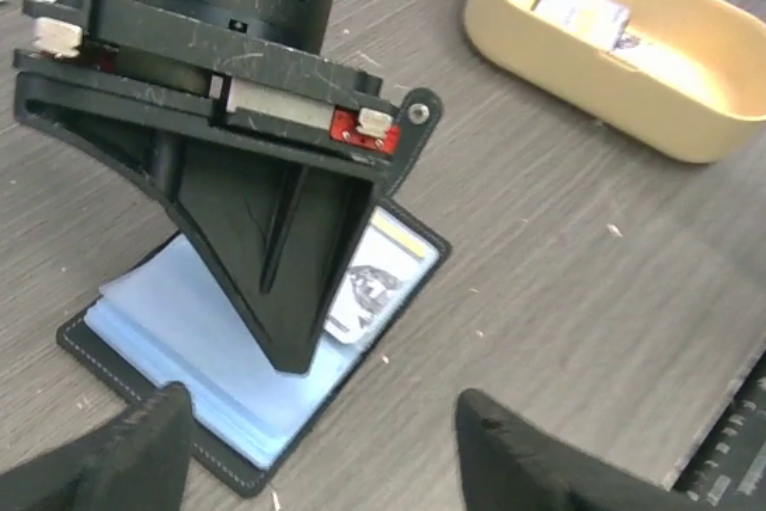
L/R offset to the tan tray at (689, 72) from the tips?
Right by 9.3 in.
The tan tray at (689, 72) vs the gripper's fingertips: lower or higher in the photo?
Higher.
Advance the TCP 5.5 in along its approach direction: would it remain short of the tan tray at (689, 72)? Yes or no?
Yes.
